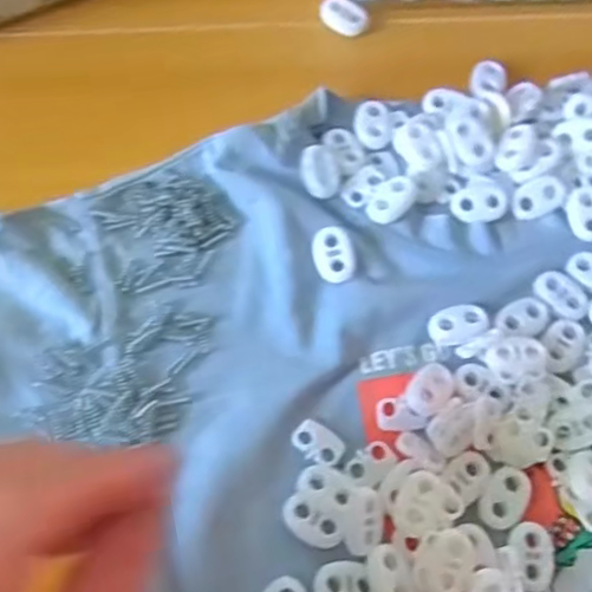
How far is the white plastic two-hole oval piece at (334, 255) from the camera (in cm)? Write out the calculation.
Opposite edges: (334, 226), (334, 283)
True size ≈ 2.2 cm
Apparent size = 283 - 226 = 57 px
Focal length ≈ 730 px
Distance from the camera = focal length * true size / apparent size = 730 * 2.2 / 57 = 28.2 cm
